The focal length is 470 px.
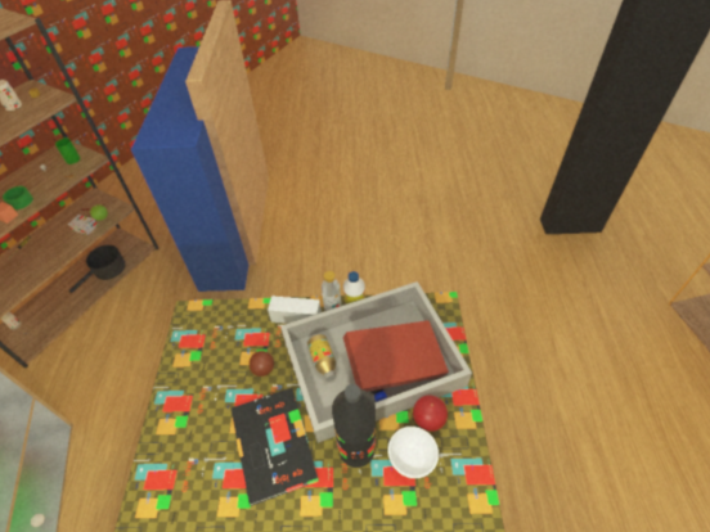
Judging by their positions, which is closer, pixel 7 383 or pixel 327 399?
pixel 327 399

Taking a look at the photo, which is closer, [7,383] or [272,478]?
[272,478]

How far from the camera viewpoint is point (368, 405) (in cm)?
92.0

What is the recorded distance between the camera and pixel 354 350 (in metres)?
1.151

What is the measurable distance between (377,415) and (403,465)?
0.405ft

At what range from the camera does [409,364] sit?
3.870 feet

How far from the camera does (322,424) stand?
1.085 metres

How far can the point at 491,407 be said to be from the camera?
1.984 metres

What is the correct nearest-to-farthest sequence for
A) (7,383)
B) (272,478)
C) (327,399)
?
1. (272,478)
2. (327,399)
3. (7,383)

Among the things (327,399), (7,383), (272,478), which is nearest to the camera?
(272,478)

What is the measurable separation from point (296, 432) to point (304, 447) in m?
0.042

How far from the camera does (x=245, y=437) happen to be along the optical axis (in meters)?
1.131

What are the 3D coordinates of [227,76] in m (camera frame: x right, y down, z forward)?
(-0.561, -0.830, 2.040)

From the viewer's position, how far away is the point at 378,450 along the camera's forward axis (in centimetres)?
112.0

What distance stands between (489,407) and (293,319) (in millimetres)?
1072

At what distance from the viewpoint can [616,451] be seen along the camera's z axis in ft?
6.118

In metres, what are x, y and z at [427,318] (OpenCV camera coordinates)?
(0.199, 0.144, 1.308)

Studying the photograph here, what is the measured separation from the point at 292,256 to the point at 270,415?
4.740 feet

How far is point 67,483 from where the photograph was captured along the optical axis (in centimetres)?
182.5

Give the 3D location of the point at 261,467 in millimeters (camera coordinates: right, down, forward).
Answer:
(-215, 464, 1088)

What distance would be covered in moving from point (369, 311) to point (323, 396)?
0.272 metres

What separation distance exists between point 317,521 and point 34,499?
4.617 ft
